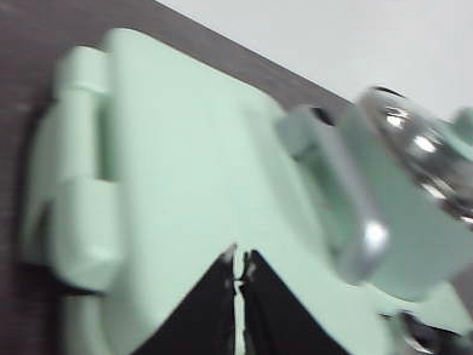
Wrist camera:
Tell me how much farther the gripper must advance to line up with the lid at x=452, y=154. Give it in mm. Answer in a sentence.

Measured along the approach axis, the fingertips are short of the lid at x=452, y=154 by 289 millimetres.

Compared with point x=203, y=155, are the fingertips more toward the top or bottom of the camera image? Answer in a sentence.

The fingertips are nearer the bottom of the camera image than point x=203, y=155.

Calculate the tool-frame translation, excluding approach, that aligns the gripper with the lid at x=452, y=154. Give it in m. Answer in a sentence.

Aligning the claw with the lid at x=452, y=154 in the gripper's own frame takes 0.163 metres right and 0.090 metres down.

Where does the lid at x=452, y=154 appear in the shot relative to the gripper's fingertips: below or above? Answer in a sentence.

In the shot, the lid at x=452, y=154 is above the gripper's fingertips.

